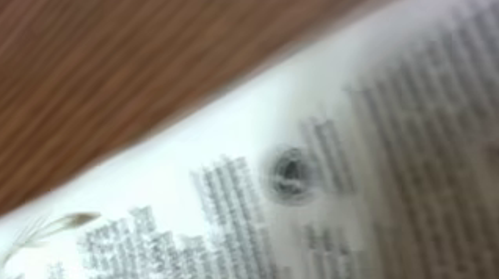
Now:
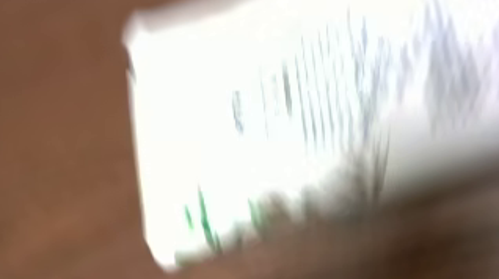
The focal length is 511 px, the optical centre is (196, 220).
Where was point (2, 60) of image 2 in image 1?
out of view
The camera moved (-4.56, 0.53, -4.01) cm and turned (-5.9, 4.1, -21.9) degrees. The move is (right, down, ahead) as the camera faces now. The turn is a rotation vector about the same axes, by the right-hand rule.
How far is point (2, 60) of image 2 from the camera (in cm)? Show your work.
Same point in image 1: out of view, so can't triangulate
Estimated depth ~ 21.3 cm
